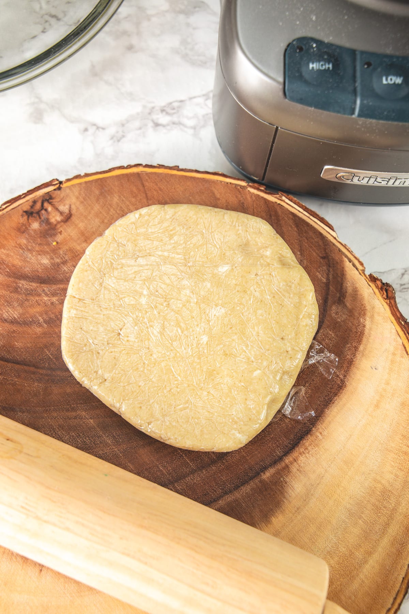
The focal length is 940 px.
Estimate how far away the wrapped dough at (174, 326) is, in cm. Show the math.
Opposite edges: (61, 326), (318, 326)
Actual size ≈ 15.9 cm
Size in pixels = 318 - 61 = 257 px
Depth = focal length · actual size / size in pixels = 940 · 15.9 / 257 = 58.2 cm
